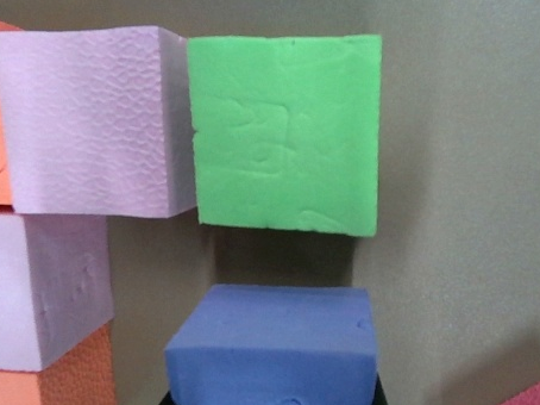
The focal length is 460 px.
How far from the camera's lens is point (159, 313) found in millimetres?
232

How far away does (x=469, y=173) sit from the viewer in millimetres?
188

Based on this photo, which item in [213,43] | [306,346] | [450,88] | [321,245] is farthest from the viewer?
[321,245]

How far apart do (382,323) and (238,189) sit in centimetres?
10.3

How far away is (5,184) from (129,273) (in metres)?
0.081

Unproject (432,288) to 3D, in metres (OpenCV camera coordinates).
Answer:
(0.072, 0.039, 0.199)

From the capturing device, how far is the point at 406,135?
192 mm

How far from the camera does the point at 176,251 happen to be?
225 mm

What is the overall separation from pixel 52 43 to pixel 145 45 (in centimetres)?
3.1

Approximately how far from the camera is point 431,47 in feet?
0.606

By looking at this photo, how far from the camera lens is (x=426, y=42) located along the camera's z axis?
18.5 cm

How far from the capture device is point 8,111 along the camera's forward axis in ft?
0.526

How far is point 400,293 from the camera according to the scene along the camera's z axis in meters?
0.202

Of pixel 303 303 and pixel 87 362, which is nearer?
pixel 303 303

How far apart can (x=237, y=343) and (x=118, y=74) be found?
0.297 feet

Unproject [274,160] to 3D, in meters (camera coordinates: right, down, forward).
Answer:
(0.001, -0.013, 0.145)

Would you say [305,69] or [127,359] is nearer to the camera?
[305,69]
